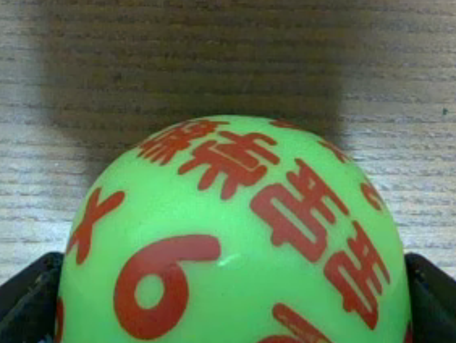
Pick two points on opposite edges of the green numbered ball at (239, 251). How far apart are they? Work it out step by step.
Actual size: about 5.4 cm
Opposite edges: (67, 251), (401, 251)
Apparent size = 401 - 67 = 334 px
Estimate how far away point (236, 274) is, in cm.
7.0
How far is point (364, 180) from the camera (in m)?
0.09
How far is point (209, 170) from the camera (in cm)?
8.0
